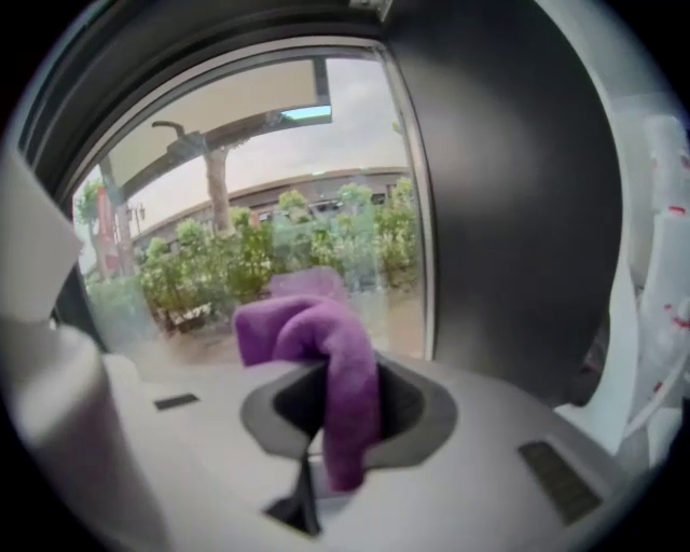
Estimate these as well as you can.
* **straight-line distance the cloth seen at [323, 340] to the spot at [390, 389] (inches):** 1.8
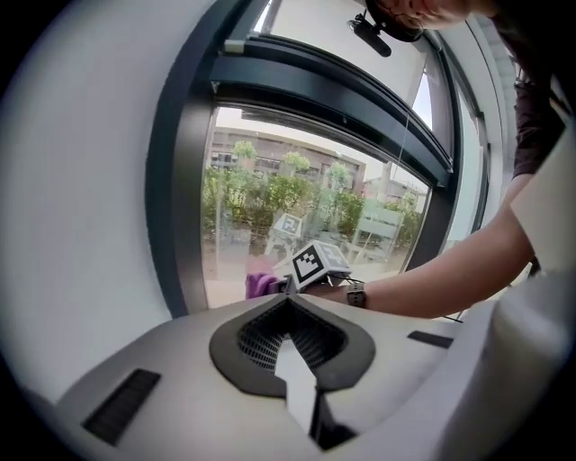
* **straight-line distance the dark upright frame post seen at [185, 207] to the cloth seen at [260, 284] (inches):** 8.6
